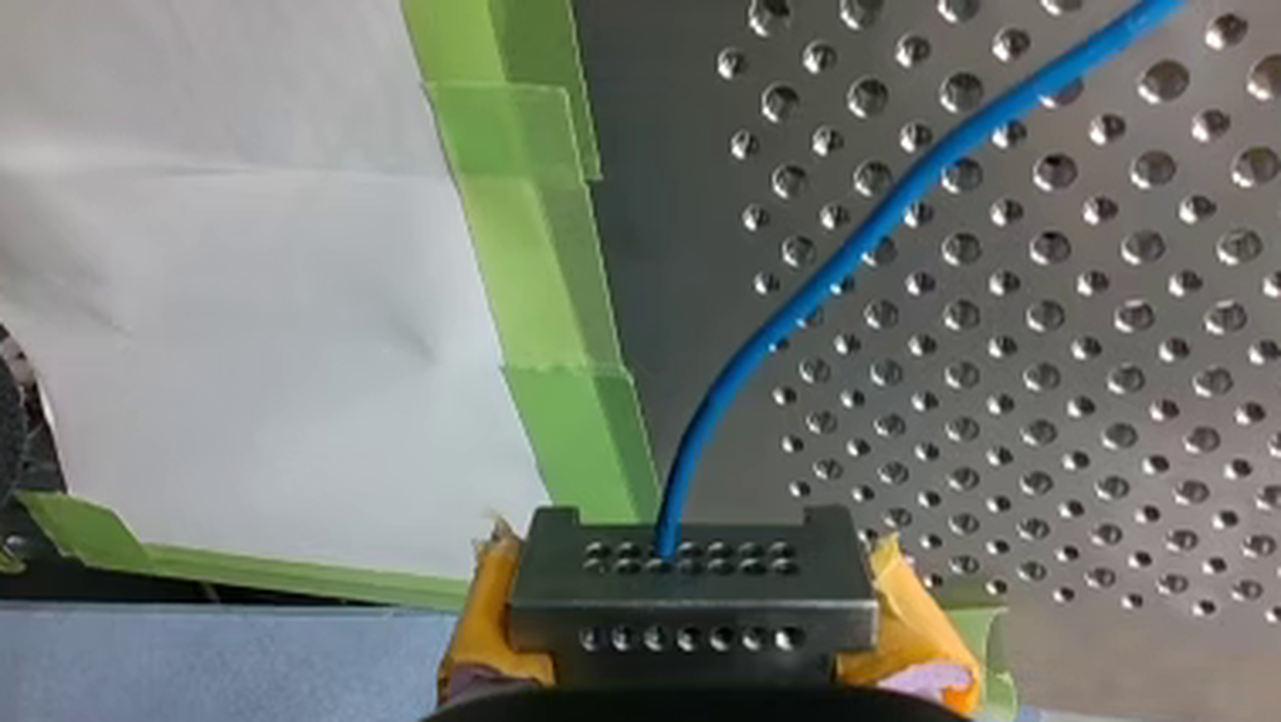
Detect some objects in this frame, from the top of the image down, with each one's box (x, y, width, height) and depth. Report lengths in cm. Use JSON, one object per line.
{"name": "green tape", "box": [427, 81, 156, 105], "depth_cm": 26.8}
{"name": "green tape", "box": [505, 369, 152, 153], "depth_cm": 34.4}
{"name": "green tape", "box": [17, 492, 451, 118], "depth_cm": 50.4}

